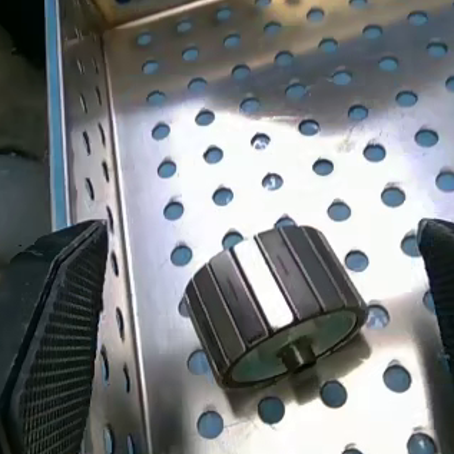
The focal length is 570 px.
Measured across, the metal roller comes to 1.2 inches.
